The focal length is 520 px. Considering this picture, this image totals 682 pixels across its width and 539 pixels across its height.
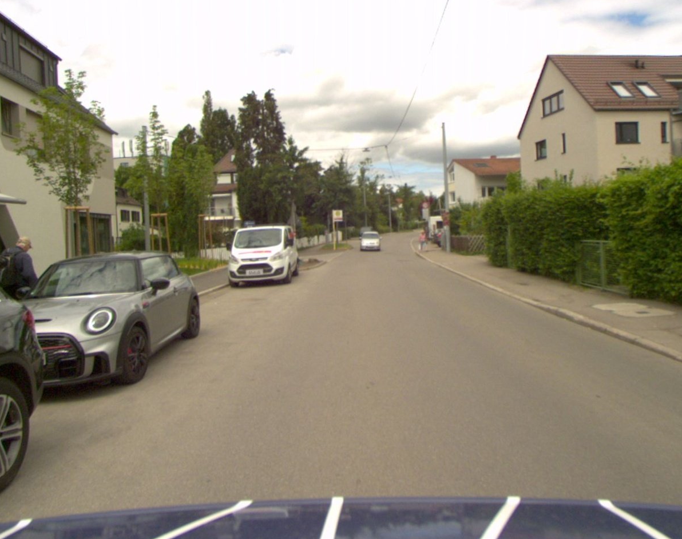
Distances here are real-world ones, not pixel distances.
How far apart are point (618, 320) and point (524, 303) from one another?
3.02 m

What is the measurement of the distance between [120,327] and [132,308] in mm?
470

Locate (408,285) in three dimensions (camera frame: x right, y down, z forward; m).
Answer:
(2.11, 0.47, 16.27)

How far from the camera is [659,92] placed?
104 feet

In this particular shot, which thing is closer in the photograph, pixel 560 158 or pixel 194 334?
pixel 194 334

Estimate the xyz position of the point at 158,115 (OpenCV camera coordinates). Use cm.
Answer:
(-723, -610, 2033)

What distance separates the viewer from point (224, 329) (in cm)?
960

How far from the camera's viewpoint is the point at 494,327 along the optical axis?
926cm

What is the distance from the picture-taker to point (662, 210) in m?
8.88

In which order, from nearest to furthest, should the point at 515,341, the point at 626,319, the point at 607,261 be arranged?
the point at 515,341, the point at 626,319, the point at 607,261

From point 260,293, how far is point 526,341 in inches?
355

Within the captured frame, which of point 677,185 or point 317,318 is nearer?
point 677,185

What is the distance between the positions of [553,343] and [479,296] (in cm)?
593

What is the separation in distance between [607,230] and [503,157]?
187 feet

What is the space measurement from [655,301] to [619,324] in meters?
1.99

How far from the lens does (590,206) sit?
13072mm

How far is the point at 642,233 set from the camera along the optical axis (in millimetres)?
9898

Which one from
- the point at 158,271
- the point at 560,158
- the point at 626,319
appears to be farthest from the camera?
the point at 560,158

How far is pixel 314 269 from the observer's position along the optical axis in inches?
910

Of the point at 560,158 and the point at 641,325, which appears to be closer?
the point at 641,325

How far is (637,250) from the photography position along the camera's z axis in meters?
10.3

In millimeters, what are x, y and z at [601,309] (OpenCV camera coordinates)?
(5064, 764, 10218)

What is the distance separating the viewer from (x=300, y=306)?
1216 centimetres
